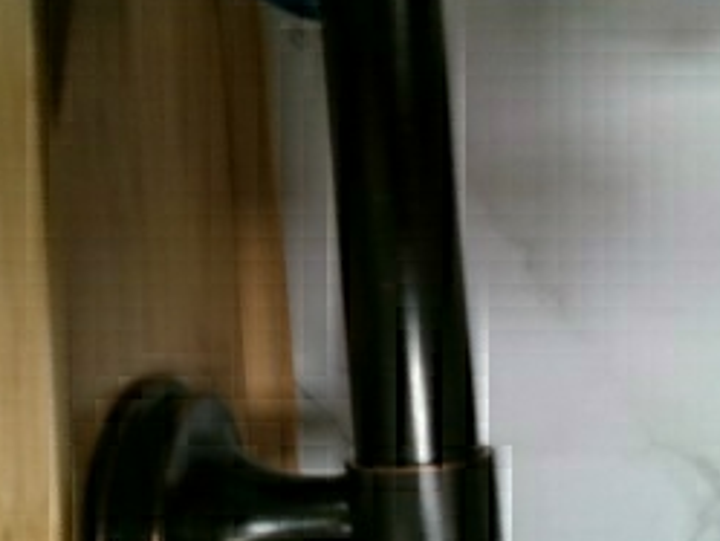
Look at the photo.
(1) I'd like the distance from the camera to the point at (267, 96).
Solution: 24.0 centimetres
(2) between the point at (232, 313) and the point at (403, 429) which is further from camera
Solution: The point at (232, 313)
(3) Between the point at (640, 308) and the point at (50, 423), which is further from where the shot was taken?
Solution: The point at (640, 308)
